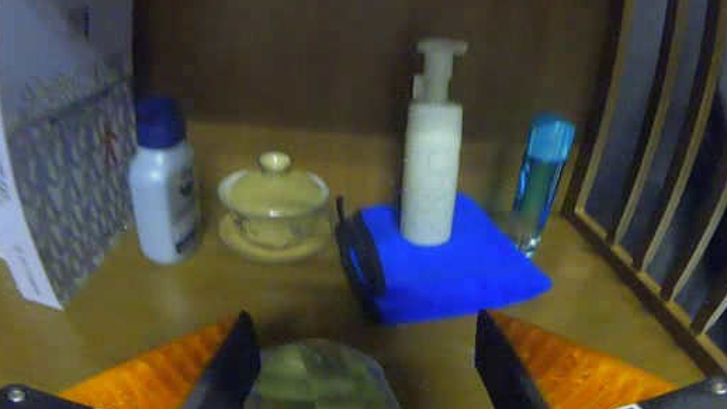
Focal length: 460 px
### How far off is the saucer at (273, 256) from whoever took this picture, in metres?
0.336

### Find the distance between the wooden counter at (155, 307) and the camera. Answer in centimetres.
28.1

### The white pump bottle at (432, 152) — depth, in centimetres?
33.8

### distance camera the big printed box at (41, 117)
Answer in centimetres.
21.3

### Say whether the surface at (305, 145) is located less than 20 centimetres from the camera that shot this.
No.

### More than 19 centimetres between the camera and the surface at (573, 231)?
Yes.

